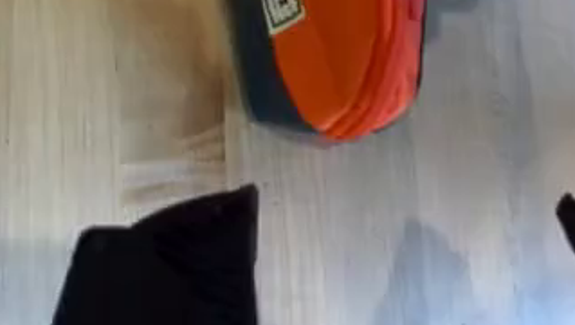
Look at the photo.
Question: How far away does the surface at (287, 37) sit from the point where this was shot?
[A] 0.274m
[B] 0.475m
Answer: [A]

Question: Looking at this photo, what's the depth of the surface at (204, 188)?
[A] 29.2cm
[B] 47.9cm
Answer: [A]

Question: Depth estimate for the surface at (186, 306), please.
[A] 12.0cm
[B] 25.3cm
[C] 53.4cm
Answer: [A]

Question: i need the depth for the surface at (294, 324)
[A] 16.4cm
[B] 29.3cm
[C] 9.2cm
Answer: [B]

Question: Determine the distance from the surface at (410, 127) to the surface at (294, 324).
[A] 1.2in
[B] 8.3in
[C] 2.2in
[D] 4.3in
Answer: [D]

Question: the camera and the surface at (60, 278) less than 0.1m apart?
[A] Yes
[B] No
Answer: [B]

